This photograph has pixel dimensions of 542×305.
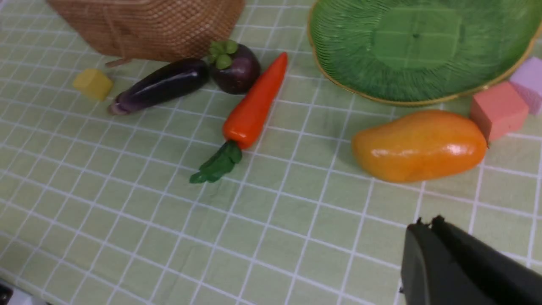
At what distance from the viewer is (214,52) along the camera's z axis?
47.5 cm

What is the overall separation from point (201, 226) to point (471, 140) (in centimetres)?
29.4

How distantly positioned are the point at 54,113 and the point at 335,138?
18.09 inches

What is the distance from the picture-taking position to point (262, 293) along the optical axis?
0.386 meters

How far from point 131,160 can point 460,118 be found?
15.84 inches

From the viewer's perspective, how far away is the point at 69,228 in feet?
1.629

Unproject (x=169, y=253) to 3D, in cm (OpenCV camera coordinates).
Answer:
(-12.5, 10.7, 43.7)

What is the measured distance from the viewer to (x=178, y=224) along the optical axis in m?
0.451

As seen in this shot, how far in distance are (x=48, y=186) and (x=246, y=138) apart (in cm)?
30.9

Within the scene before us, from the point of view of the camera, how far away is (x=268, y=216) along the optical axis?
16.60 inches

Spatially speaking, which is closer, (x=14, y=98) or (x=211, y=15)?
(x=211, y=15)

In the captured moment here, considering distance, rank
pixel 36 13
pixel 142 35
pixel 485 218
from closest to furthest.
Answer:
1. pixel 485 218
2. pixel 142 35
3. pixel 36 13

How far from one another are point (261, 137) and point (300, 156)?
0.198 feet

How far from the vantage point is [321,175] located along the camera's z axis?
0.426 metres

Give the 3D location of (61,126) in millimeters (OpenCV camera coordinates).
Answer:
(-335, -51, 595)

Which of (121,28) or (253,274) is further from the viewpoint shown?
(121,28)

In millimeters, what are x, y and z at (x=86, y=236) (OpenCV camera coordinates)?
(-242, 96, 484)

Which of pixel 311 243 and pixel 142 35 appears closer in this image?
pixel 311 243

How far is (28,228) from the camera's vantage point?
519 millimetres

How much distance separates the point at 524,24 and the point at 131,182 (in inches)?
19.36

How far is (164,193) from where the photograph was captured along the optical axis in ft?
1.566

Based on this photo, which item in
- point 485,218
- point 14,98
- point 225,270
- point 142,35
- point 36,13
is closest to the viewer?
point 485,218

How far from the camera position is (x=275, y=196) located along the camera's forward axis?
1.411 ft
